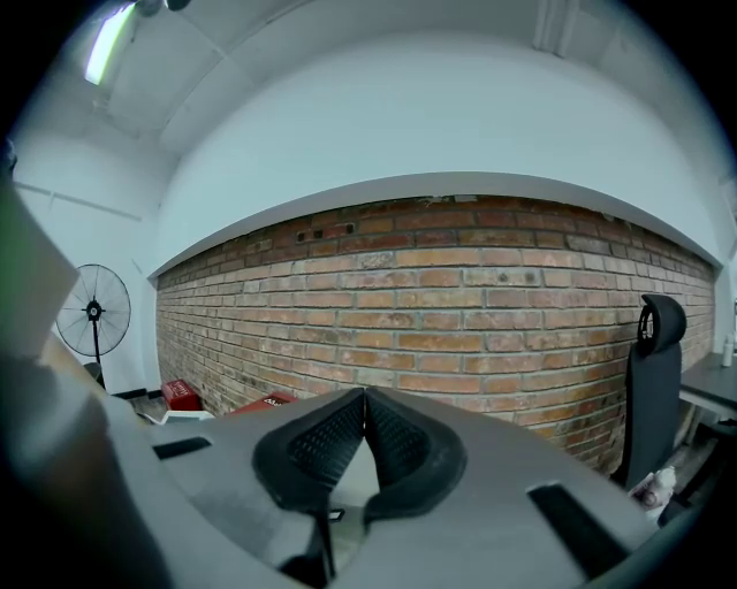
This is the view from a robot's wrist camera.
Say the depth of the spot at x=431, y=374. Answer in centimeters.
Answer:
It's 42.5 cm away.
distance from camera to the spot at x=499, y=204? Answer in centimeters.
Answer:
I'd say 39.1 cm.
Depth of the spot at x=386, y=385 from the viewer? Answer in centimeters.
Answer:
Close to 45.6 cm.
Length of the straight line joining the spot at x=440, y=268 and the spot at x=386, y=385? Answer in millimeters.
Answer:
Approximately 355 mm.
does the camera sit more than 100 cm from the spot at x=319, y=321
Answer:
No
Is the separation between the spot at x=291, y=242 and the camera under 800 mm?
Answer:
Yes
